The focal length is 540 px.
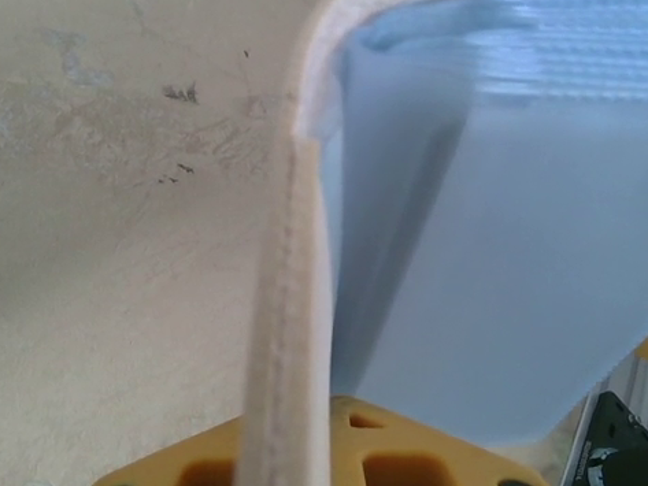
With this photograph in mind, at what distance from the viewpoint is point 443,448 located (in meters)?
0.073

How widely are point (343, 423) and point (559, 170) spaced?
0.052m

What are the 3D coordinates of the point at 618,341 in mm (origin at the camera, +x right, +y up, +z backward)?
(66, -22, -122)

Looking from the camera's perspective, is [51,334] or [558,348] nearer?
[558,348]

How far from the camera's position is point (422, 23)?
0.220 ft

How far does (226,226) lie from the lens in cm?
38.1

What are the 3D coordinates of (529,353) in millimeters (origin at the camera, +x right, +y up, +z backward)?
(45, -24, -119)

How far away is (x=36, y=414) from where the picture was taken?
0.260 meters

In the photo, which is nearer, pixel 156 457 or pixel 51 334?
pixel 156 457

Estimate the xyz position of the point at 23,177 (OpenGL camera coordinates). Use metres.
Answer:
(-0.183, 0.040, -0.316)

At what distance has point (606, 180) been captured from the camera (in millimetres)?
89

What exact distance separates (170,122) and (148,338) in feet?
0.571

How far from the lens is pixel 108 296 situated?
1.014ft

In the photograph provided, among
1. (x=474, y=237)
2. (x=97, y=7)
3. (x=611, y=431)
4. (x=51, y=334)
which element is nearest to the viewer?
(x=474, y=237)

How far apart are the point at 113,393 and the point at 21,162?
6.04 inches

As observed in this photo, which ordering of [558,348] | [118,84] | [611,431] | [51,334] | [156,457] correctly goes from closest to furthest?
[156,457], [558,348], [51,334], [118,84], [611,431]

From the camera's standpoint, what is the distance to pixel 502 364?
0.121m

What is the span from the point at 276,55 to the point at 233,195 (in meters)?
0.190

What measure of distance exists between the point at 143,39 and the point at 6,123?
14.8cm

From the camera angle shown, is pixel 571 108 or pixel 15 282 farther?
pixel 15 282

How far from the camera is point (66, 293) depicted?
0.974 feet

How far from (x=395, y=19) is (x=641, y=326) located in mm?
93

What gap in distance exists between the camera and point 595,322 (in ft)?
0.377
